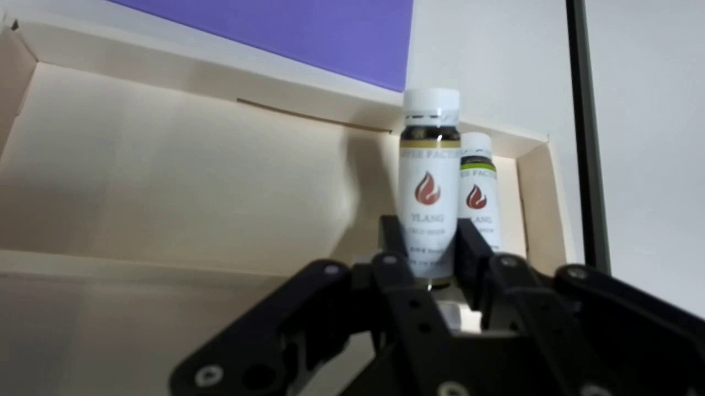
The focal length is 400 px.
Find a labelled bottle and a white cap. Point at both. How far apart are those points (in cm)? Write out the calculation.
Labelled bottle: pixel (429, 143), depth ≈ 14.9 cm
White cap: pixel (432, 103), depth ≈ 14.8 cm
Gap across the image ≈ 1.5 cm
Depth gap = 14.9 − 14.8 = 0.1 cm
Straight-line distance = √(gap across the image² + depth gap²) = √(1.5² + 0.1²) = 1.5 cm
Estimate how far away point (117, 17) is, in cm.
19.1
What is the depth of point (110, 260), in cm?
14.9
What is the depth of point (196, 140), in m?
0.183
